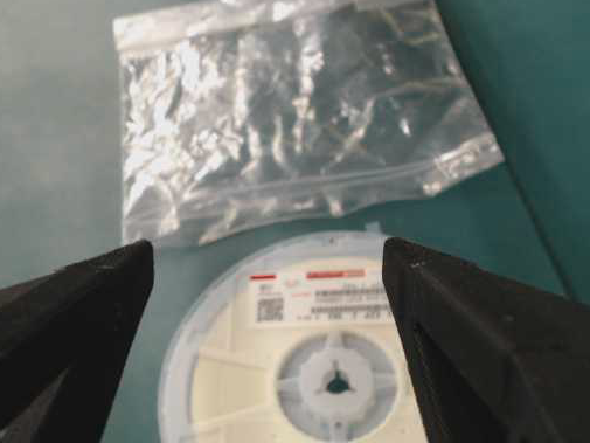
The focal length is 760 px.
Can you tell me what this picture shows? It looks down past two dark gripper fingers at a labelled reel lying on a green surface, with a transparent plastic bag just beyond it.
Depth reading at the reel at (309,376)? 14.7 inches
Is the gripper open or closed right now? It's open.
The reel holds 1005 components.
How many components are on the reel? The reel holds 1005 components.
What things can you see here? A clear plastic zip bag, a pale reel with a printed label, and two dark gripper fingers on a green surface.
